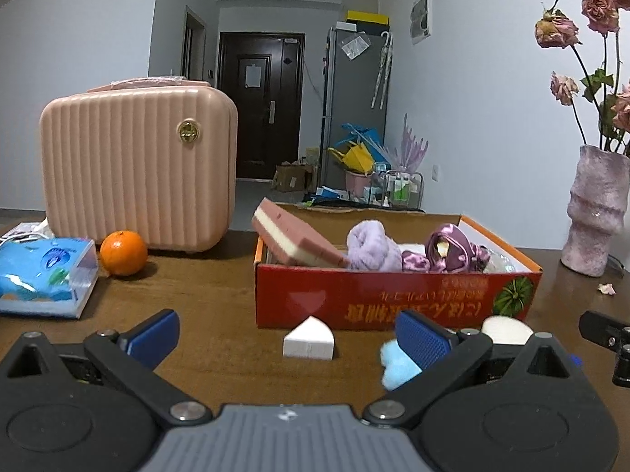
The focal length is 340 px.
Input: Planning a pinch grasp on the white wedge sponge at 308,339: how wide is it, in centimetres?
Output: roughly 4.2 cm
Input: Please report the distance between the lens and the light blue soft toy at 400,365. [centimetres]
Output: 24.3 cm, roughly.
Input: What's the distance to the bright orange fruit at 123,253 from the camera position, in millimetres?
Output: It's roughly 390 mm from the lens.
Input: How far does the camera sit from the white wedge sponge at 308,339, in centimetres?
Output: About 28.7 cm from the camera.
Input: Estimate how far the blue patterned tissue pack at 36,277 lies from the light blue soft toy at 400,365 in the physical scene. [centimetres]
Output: Around 35.8 cm, point to point.
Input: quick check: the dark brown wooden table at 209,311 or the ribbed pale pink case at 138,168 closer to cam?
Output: Should be the dark brown wooden table.
